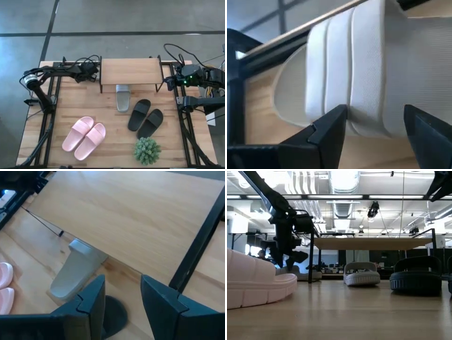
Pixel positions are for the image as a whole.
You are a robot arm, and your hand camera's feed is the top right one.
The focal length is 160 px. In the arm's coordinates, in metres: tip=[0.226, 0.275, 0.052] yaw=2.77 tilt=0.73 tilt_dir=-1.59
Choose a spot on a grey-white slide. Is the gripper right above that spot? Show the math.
Grey-white slide: pixel (348, 66)
Spot straight below the gripper: (375, 111)
Gap right in the image ≈ -0.017 m
Gap up in the image ≈ 0.032 m
Image right, in the arm's axes = (cos(yaw), sin(yaw)) = (cos(2.77), sin(2.77)) = (-0.932, 0.363)
Image up, in the arm's axes = (-sin(yaw), cos(yaw)) = (-0.363, -0.932)
Move = gap right × image right + gap up × image up = -0.017 × (-0.932, 0.363) + 0.032 × (-0.363, -0.932) = (0.004, -0.036) m
Goal = tip + move = (0.226, 0.275) + (0.004, -0.036) = (0.230, 0.239) m
Distance to move = √(0.004² + (-0.036)²) = 0.036 m
Lined up (within 0.02 m)? 0.036 ≥ 0.02, so no
